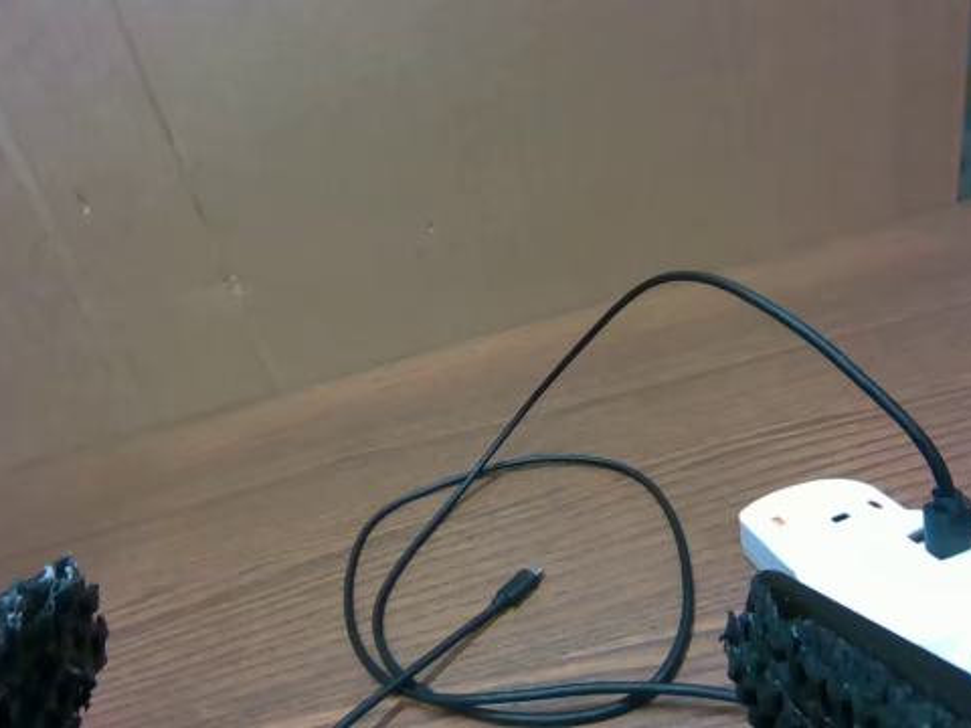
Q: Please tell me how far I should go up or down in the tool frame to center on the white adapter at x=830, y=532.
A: down: 11.5 cm
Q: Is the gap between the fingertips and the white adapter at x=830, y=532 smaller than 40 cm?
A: yes
